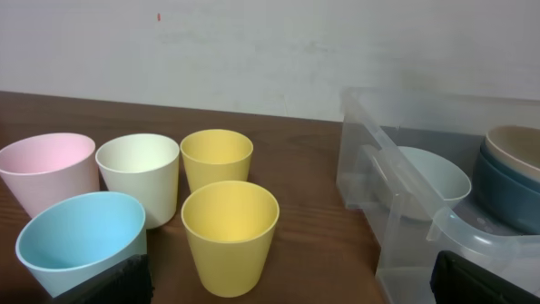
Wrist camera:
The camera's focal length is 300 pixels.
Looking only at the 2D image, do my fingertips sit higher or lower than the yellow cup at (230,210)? lower
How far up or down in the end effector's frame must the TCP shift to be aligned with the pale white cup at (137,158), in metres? down 0.065 m
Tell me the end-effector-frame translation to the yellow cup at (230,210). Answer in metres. left 0.051 m, down 0.086 m, forward 0.155 m
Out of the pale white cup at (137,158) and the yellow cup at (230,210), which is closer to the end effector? the yellow cup
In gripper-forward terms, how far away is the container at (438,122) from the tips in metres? 0.316 m
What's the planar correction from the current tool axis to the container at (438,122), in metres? right 0.209 m, down 0.054 m
